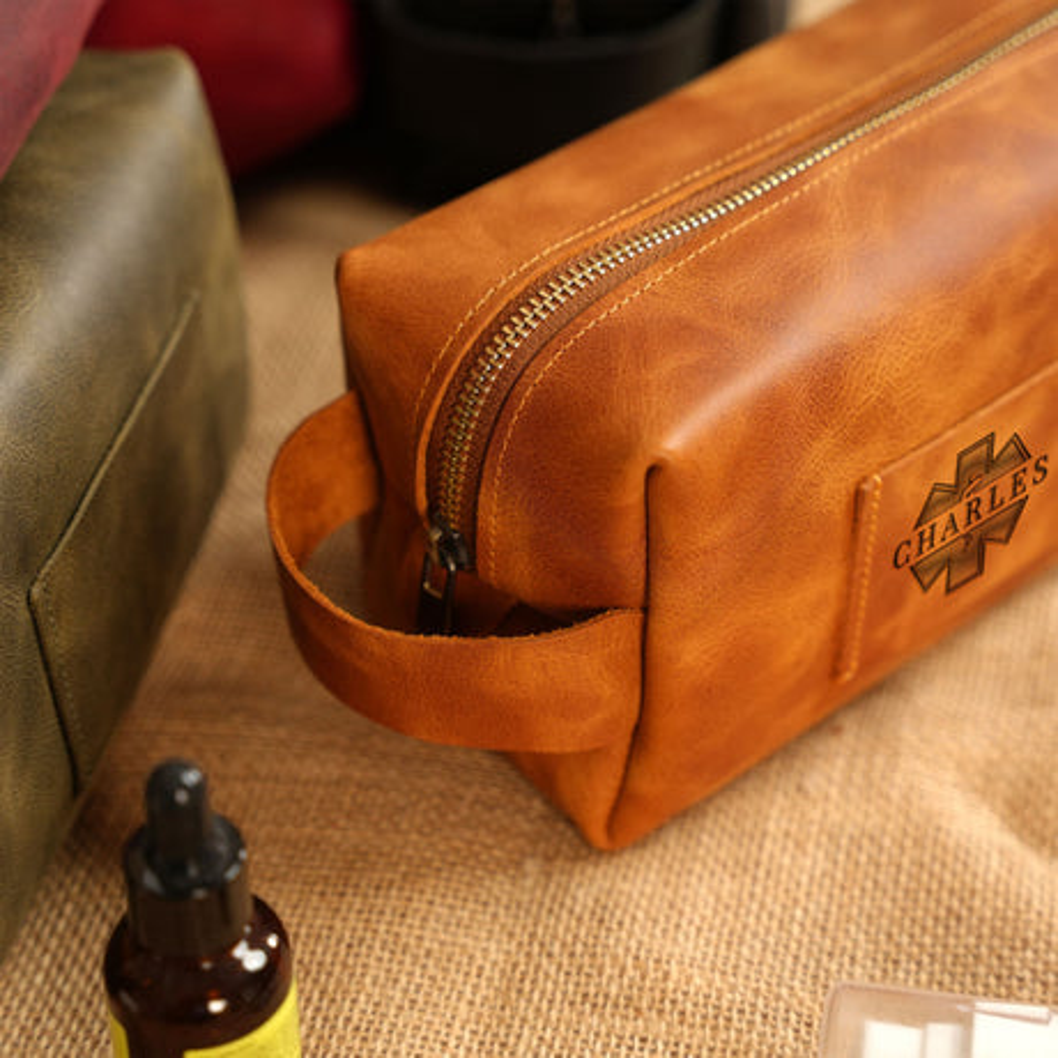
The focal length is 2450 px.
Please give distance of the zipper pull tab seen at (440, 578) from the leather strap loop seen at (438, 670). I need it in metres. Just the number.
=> 0.046
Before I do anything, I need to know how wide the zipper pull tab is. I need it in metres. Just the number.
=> 0.009
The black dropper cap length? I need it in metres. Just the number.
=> 0.044
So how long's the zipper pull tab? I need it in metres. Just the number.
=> 0.029
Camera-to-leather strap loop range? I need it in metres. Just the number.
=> 0.632
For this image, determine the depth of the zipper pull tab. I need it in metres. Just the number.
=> 0.672
